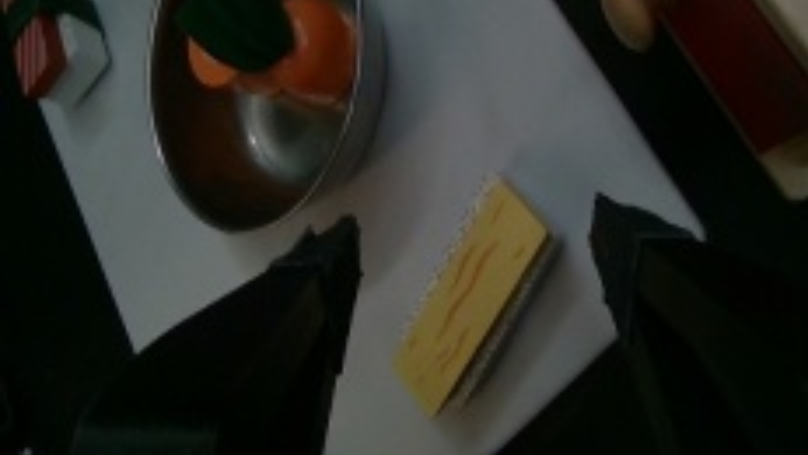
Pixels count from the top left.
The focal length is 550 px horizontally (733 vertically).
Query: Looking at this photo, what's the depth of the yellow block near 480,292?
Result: 220 mm
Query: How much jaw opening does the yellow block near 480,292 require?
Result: 30 mm
